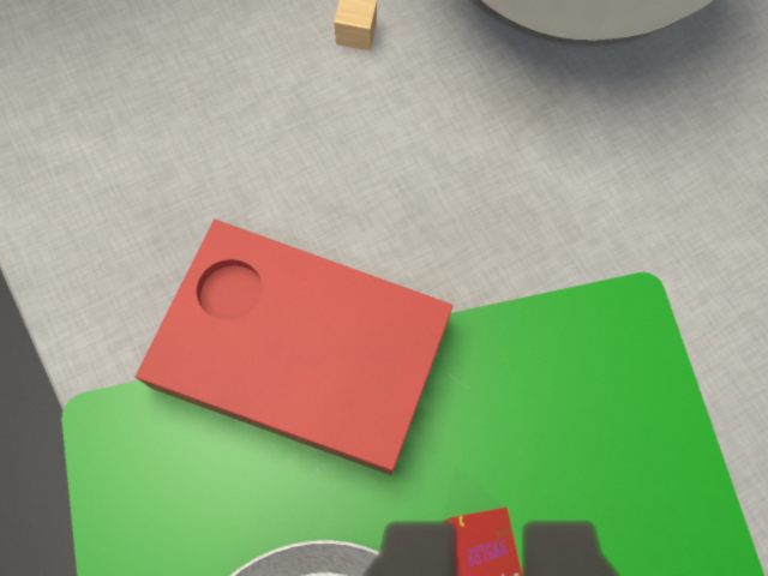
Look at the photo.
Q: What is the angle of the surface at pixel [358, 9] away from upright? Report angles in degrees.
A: 90 deg
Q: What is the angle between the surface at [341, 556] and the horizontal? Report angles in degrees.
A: 39 deg
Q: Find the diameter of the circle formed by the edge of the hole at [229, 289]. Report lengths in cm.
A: 3.7cm
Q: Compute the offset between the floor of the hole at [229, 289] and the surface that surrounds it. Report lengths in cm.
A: 1.1cm
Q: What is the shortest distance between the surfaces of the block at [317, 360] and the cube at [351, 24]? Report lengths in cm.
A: 16.2cm
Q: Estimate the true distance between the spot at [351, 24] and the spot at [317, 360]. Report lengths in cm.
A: 23.3cm
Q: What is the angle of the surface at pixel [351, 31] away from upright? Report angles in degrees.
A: 1 deg
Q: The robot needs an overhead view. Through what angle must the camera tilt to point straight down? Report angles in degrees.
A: 19 deg
